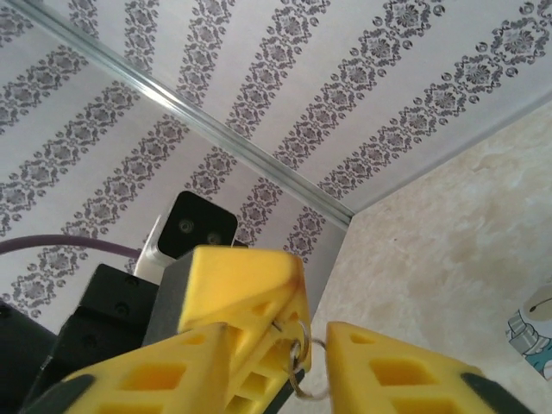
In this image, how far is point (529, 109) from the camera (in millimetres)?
467

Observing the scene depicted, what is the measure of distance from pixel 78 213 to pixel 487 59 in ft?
2.432

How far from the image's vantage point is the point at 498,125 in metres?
0.511

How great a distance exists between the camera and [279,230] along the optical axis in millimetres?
814

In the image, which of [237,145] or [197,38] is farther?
[237,145]

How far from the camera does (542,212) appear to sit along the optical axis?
343mm

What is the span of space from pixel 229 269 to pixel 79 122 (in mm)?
761

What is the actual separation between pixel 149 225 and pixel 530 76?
0.692 meters

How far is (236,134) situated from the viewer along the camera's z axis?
0.831 meters

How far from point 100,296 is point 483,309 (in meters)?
0.351

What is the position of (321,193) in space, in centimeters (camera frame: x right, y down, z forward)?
(11.4, -4.3, 86.0)

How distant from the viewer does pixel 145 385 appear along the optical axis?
0.071 m

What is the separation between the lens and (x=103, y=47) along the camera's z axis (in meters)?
0.790

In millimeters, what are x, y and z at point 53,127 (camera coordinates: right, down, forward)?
(-463, -174, 699)

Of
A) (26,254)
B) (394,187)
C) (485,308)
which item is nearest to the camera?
(485,308)

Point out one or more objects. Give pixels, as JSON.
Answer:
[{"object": "thin silver ring", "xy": [302, 366]}]

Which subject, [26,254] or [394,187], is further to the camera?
[394,187]

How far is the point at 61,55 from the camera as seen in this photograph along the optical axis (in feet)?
2.492
